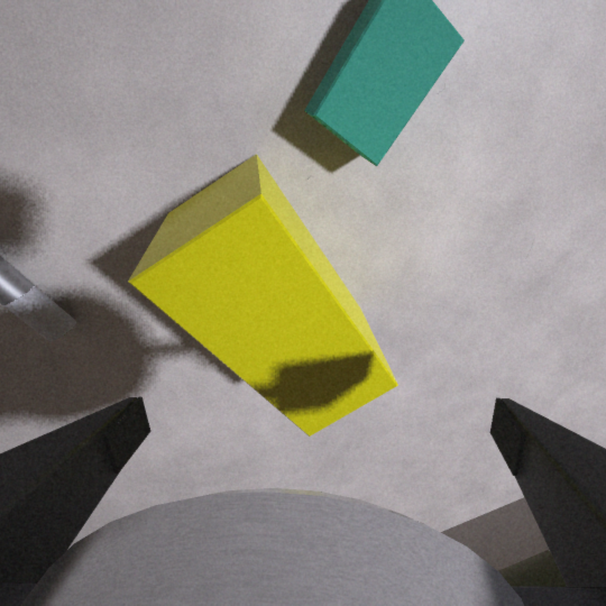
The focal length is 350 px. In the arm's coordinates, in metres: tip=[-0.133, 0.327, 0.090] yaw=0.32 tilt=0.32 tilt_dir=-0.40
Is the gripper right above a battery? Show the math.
Battery: at (11, 290)
Going straight down, the gripper lands at: (304, 347)
Gap right in the image ~ -0.122 m
Gap up in the image ~ 0.011 m
Image right, in the arm's axes = (cos(yaw), sin(yaw)) = (cos(0.32), sin(0.32)) = (0.949, 0.315)
Image up, in the arm's axes = (-sin(yaw), cos(yaw)) = (-0.315, 0.949)
Move = gap right * image right + gap up * image up = -0.122 * (0.949, 0.315) + 0.011 * (-0.315, 0.949) = (-0.119, -0.028) m
Goal = tip + move = (-0.133, 0.327) + (-0.119, -0.028) = (-0.252, 0.299) m
Length of the move = sqrt((-0.119)**2 + (-0.028)**2) = 0.122 m
Lined up (within 0.02 m)? 0.122 >= 0.02, so no
